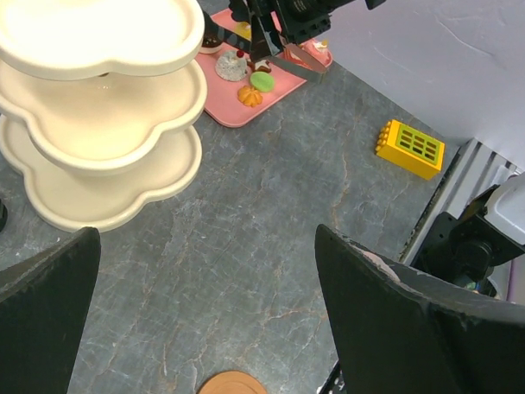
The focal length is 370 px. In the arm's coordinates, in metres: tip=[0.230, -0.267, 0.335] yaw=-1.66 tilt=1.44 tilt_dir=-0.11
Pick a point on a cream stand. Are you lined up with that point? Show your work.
Cream stand: pixel (106, 102)
Going straight down, the gripper lands at: (162, 354)
Offset right in the image ≈ -0.082 m
Offset up in the image ≈ 0.234 m
Image right, in the arm's axes = (cos(yaw), sin(yaw)) = (cos(-1.66), sin(-1.66)) = (-0.089, -0.996)
Image up, in the arm's axes = (-sin(yaw), cos(yaw)) = (0.996, -0.089)
Move = offset right * image right + offset up * image up = -0.082 * (-0.089, -0.996) + 0.234 * (0.996, -0.089) = (0.240, 0.061) m
Target = tip + move = (0.230, -0.267) + (0.240, 0.061) = (0.470, -0.206) m
Length of the move = sqrt(0.240^2 + 0.061^2) = 0.248 m
Lined up (within 0.02 m)? 0.248 >= 0.02, so no
